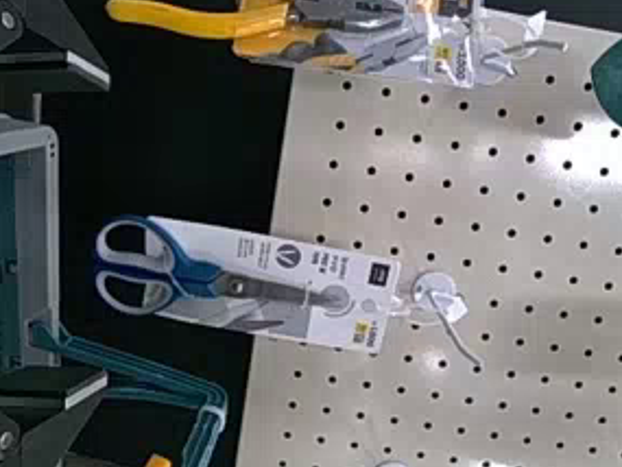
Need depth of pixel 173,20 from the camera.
24.5cm
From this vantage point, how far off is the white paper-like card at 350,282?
32.0cm
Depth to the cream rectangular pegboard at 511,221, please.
35.9cm
